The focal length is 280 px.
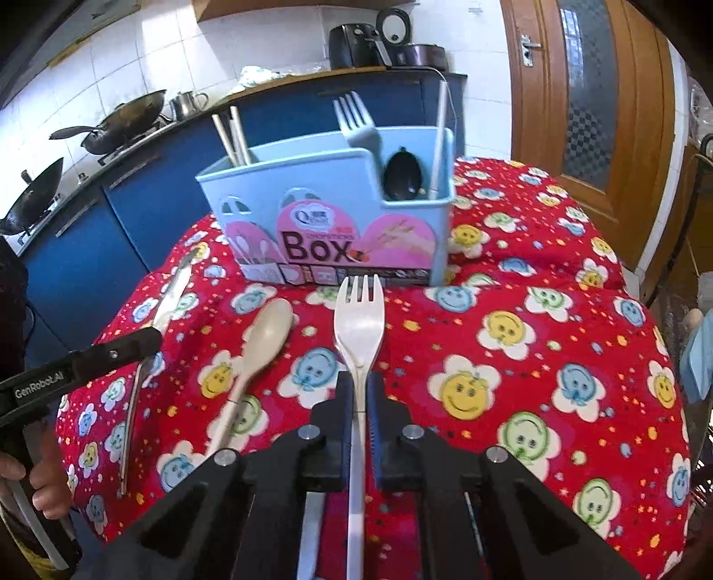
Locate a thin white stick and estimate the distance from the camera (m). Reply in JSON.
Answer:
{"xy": [438, 138], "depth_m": 0.158}

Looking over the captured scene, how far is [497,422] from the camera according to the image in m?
0.117

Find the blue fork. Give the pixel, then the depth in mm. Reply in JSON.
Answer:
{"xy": [357, 121], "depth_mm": 171}

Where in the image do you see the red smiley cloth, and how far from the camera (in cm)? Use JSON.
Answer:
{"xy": [534, 357], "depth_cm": 13.7}

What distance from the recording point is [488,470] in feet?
0.201

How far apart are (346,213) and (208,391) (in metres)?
0.151

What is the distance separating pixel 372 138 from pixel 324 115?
0.733 m

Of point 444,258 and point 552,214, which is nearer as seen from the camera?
point 444,258

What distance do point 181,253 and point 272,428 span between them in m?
0.307

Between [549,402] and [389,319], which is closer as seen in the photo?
[549,402]

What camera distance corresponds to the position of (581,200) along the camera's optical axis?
3.064ft

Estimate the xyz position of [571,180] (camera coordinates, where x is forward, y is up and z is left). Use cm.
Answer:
(91.6, 63.6, -104.7)

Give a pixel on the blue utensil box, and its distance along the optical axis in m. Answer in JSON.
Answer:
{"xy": [312, 196], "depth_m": 0.160}

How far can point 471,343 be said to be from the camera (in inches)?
6.05

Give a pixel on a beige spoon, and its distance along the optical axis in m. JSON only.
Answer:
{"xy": [263, 344], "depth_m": 0.169}

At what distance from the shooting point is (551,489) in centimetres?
8.4

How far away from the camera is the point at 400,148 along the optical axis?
0.177m

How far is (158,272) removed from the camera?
0.304 metres

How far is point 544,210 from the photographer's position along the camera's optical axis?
0.815 ft

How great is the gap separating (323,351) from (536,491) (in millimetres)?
138

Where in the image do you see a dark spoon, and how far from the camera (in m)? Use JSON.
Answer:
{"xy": [403, 174], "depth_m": 0.183}

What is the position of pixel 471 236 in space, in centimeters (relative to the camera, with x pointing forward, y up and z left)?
(22.9, 6.7, -10.4)

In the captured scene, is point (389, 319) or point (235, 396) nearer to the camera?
point (235, 396)
